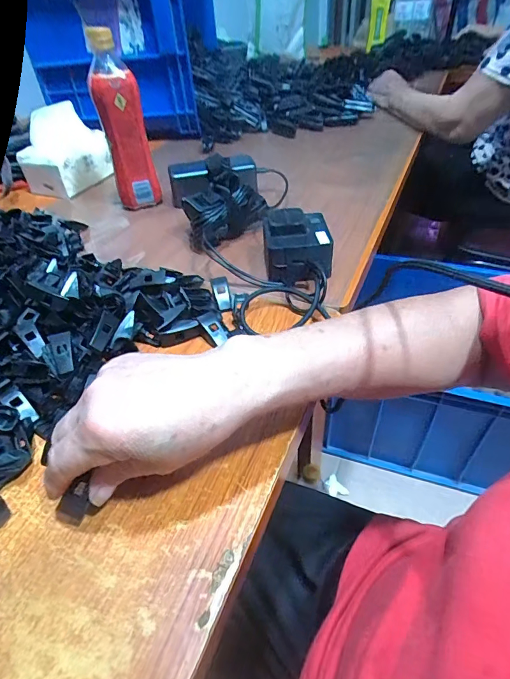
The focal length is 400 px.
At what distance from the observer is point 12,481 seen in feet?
0.969

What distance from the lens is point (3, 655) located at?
0.725ft

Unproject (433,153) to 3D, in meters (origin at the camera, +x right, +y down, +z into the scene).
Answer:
(0.377, -0.394, 0.853)

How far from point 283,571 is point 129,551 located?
0.202 metres

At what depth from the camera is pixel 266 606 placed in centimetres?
39.3

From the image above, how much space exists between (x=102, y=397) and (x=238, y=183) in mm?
367

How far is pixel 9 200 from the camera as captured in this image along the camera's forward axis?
2.287 feet

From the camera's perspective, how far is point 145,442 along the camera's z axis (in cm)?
21.9

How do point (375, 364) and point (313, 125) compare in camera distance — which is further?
point (313, 125)

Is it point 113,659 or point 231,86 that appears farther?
point 231,86

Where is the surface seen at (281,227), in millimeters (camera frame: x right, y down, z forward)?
(29, -121, 436)

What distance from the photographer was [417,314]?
11.55 inches

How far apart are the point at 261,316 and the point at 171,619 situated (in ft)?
0.876

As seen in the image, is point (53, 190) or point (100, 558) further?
point (53, 190)

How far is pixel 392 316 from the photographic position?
0.291 metres

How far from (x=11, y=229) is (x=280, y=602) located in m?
0.527

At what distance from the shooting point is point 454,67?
1391mm

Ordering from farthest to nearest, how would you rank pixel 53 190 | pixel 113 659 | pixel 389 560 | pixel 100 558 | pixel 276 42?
pixel 276 42 → pixel 53 190 → pixel 389 560 → pixel 100 558 → pixel 113 659

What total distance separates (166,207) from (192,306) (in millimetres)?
281

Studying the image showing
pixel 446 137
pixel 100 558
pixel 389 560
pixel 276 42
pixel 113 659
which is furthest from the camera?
pixel 276 42

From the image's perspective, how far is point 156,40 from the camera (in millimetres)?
767

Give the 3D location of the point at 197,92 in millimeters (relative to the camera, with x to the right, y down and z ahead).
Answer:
(-128, -548, 891)

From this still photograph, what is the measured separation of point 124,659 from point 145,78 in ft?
3.106
